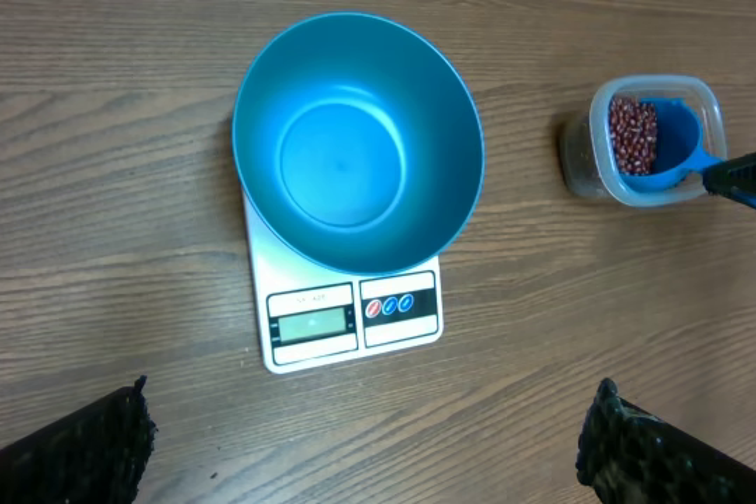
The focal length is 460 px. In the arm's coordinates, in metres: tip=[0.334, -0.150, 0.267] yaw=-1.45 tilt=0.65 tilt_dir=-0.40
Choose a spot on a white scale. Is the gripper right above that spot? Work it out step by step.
White scale: pixel (336, 317)
Spot straight below the gripper: (244, 327)
Offset right in the picture: about 0.068 m
Offset up in the picture: about 0.009 m
Picture right, in the arm's axes = (cos(yaw), sin(yaw)) = (cos(-1.45), sin(-1.45)) = (0.121, -0.993)
Picture up, in the arm's axes = (-sin(yaw), cos(yaw)) = (0.993, 0.121)
Move = offset right * picture right + offset up * picture up = 0.068 * (0.121, -0.993) + 0.009 * (0.993, 0.121) = (0.017, -0.066) m
Goal = tip + move = (0.334, -0.150) + (0.017, -0.066) = (0.351, -0.216) m
Distance to move = sqrt(0.017^2 + (-0.066)^2) = 0.068 m
Lined up (within 0.02 m)? 0.068 >= 0.02, so no
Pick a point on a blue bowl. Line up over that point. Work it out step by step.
Blue bowl: pixel (359, 139)
Spot straight below the gripper: (244, 327)
Offset right in the picture: about 0.077 m
Offset up in the picture: about 0.146 m
Picture right, in the arm's axes = (cos(yaw), sin(yaw)) = (cos(-1.45), sin(-1.45)) = (0.121, -0.993)
Picture up, in the arm's axes = (-sin(yaw), cos(yaw)) = (0.993, 0.121)
Move = offset right * picture right + offset up * picture up = 0.077 * (0.121, -0.993) + 0.146 * (0.993, 0.121) = (0.154, -0.059) m
Goal = tip + move = (0.334, -0.150) + (0.154, -0.059) = (0.488, -0.209) m
Distance to move = sqrt(0.154^2 + (-0.059)^2) = 0.165 m
Lined up to begin with (within 0.02 m)? 0.165 >= 0.02, so no
